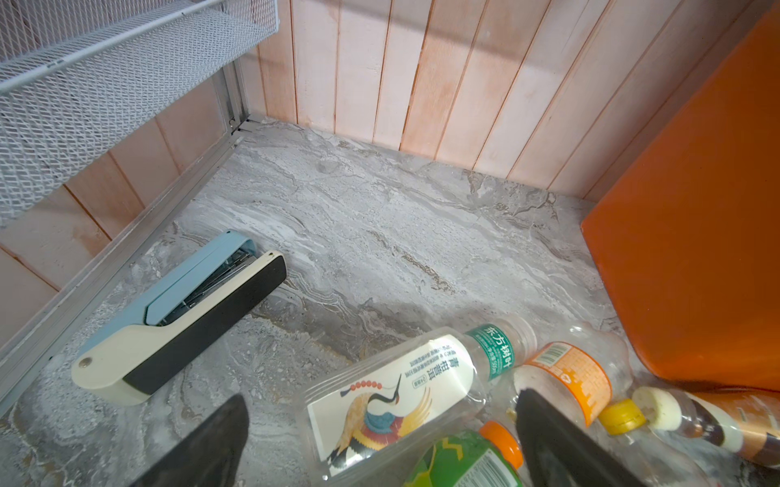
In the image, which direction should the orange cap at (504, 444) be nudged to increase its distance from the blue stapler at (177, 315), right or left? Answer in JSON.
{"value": "right"}
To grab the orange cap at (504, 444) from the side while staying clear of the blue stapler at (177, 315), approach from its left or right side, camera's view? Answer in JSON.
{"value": "right"}
